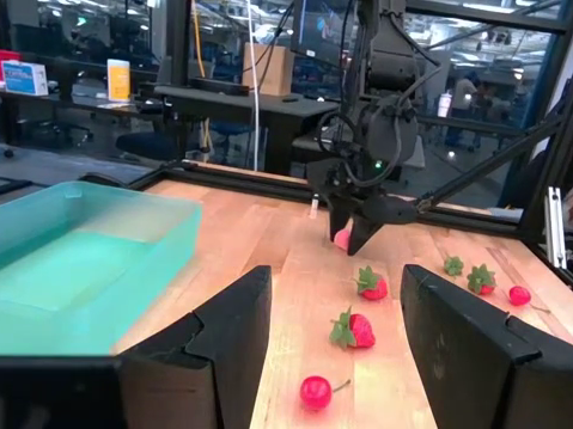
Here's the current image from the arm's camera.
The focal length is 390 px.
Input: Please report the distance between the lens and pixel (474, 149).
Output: 343.3 centimetres
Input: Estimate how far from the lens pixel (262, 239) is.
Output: 59.1 centimetres
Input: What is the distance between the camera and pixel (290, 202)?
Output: 77.8 centimetres
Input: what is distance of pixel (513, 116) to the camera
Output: 330.7 centimetres
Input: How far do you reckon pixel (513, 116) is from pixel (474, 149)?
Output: 42.5 centimetres
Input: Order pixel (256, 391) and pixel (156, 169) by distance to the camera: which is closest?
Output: pixel (256, 391)
